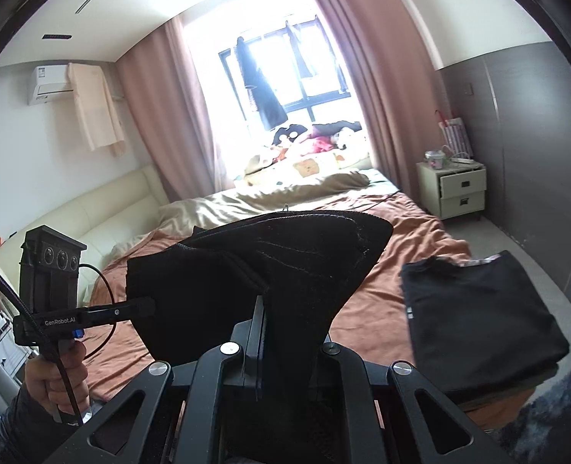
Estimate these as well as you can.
Tell me how far into the scene the point at 158,78 sits, measured from the camera. approx. 1.53 m
Depth reading at the cream nightstand? If something is missing from the image, reply None. approx. 1.26 m
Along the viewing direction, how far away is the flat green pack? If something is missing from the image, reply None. None
